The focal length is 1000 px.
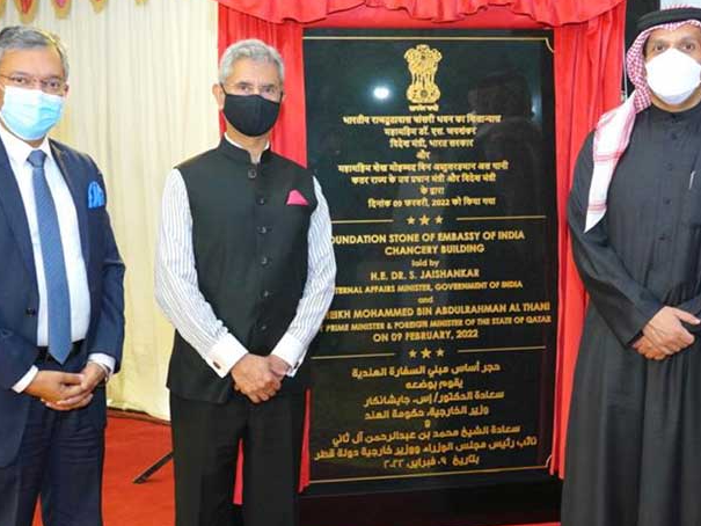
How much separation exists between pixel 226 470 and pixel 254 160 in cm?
89

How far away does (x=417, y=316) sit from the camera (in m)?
3.56

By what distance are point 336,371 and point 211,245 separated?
922mm

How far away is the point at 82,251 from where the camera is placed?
268 centimetres

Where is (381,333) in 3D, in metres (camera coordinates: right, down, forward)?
(0.11, 0.25, 3.54)

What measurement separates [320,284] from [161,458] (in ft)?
9.69

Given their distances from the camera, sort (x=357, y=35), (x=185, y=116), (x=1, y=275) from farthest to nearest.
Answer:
(x=185, y=116)
(x=357, y=35)
(x=1, y=275)

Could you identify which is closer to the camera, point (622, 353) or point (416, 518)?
point (622, 353)

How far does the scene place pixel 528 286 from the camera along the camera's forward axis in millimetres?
3603

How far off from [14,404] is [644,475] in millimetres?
1712

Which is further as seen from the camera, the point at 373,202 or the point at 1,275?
the point at 373,202

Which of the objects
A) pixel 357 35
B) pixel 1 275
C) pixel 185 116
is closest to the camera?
pixel 1 275

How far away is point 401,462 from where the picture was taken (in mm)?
3578

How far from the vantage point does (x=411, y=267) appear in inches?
139

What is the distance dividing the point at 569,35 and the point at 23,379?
7.14 ft

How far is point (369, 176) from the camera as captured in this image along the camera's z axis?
11.5ft

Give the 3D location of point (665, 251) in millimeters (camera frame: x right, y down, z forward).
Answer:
(906, -32, 2805)

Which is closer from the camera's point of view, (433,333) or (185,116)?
(433,333)

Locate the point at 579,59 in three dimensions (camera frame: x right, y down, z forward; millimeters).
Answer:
(824, -731, 3534)

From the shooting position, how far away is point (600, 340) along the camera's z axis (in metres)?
2.91

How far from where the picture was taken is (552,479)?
144 inches

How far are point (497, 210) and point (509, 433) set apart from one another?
0.83 m

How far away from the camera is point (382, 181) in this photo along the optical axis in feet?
11.5
